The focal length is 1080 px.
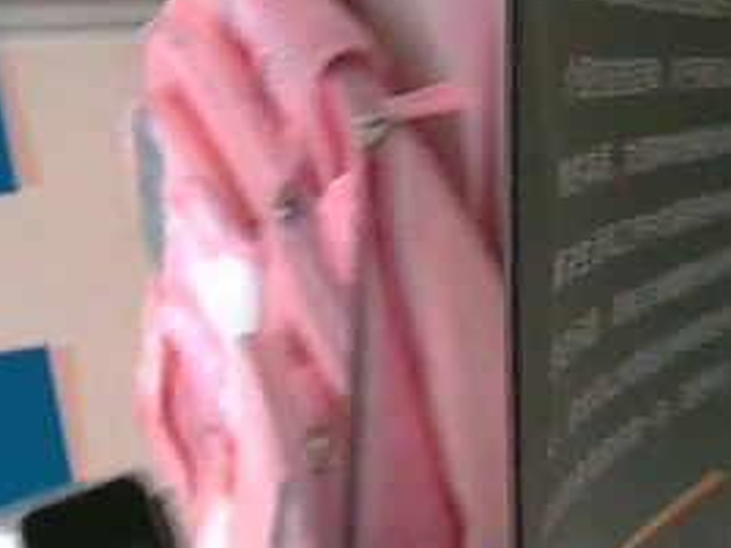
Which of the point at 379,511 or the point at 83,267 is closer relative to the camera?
the point at 379,511

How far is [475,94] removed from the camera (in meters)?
0.332

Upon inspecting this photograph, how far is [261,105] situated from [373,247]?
122 millimetres

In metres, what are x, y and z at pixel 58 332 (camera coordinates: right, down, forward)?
(-0.216, 0.044, 0.808)

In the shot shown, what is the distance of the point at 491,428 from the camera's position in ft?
1.063

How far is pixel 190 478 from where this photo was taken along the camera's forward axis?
601 mm

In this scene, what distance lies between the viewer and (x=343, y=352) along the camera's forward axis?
0.355 m

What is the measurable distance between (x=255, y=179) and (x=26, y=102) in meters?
0.436

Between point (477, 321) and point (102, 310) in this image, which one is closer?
point (477, 321)

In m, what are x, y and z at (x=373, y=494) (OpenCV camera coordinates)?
(0.003, 0.069, 0.334)

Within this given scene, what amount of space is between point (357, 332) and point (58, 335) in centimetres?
51.7

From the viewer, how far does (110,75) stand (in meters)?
0.830

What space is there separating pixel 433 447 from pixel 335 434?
0.037 m

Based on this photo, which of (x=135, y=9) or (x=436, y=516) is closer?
(x=436, y=516)

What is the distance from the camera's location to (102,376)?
81.4 centimetres

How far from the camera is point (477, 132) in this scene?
33.4 centimetres

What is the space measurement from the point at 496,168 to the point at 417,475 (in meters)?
0.098

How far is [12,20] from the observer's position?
2.643 feet

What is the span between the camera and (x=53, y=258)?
81.0 cm

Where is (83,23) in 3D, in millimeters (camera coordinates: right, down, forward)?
(-196, -175, 820)

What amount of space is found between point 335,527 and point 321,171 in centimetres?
12.3
